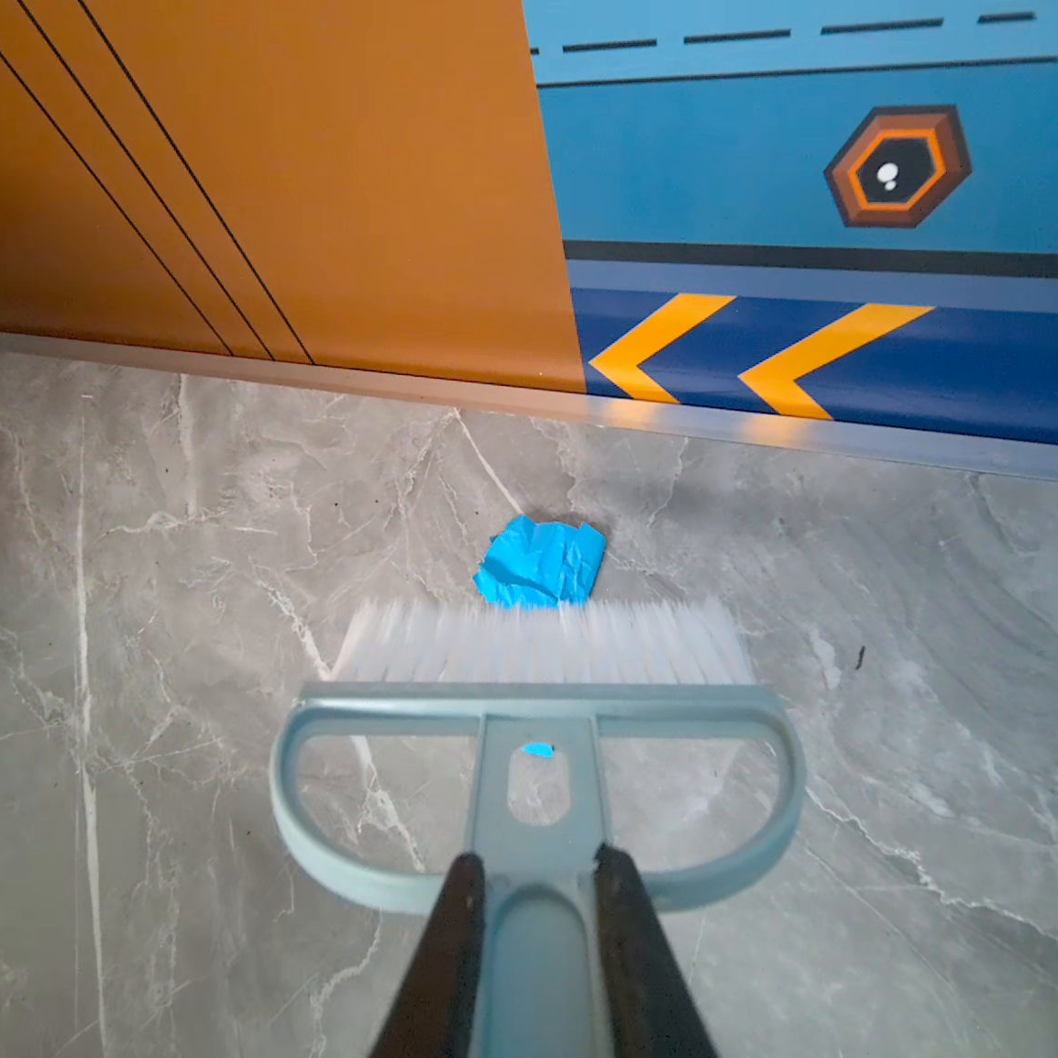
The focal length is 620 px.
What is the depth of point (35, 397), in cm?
44.8
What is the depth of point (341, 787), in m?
0.27
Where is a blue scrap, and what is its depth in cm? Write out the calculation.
Position in the image: (540, 563)
Opposite edges: (484, 558), (597, 572)
Apparent size = sqrt((597 - 484)^2 + (572 - 558)^2) = 114 px
Real size ≈ 5.3 cm
Distance from the camera = focal length * real size / apparent size = 620 * 5.3 / 114 = 28.8 cm
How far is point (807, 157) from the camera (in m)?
0.23
